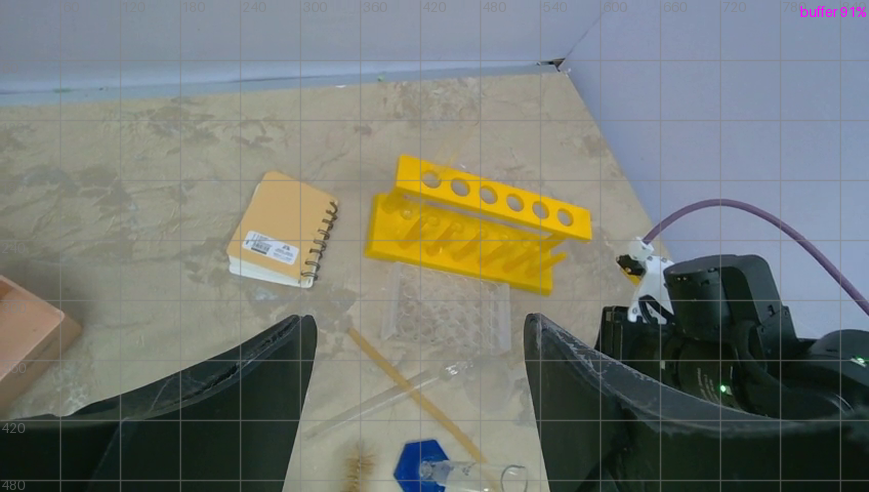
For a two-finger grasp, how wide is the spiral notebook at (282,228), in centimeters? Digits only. 8.3
